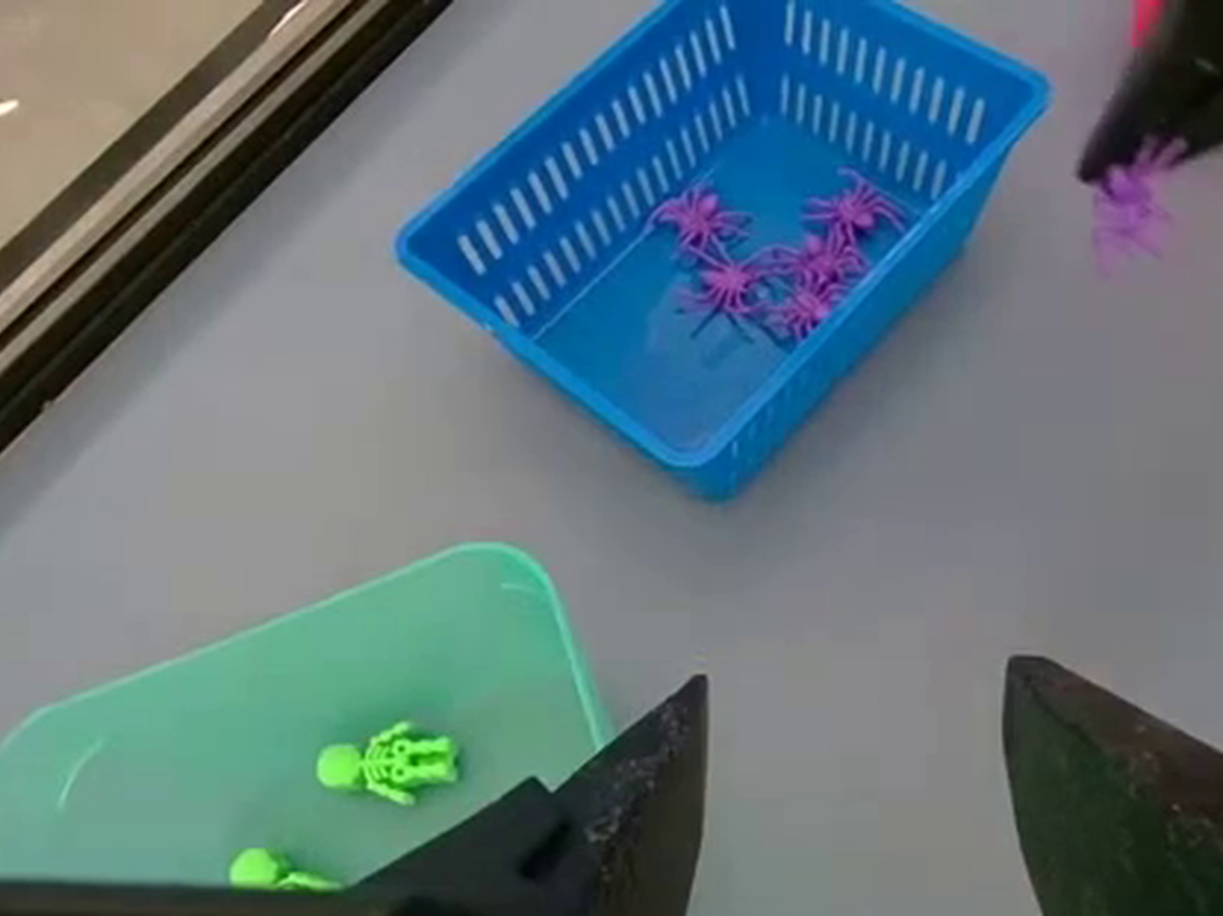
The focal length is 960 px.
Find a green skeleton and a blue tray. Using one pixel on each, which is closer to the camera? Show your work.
Green skeleton: pixel (399, 764), depth ≈ 24.2 cm
Blue tray: pixel (752, 92), depth ≈ 32.2 cm
Depths: 24.2 < 32.2
Closer: green skeleton
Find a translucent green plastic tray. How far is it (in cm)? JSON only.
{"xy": [151, 779], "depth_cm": 22.8}
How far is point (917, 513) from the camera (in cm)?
27.3
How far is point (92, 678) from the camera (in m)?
0.275
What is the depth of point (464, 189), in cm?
25.9
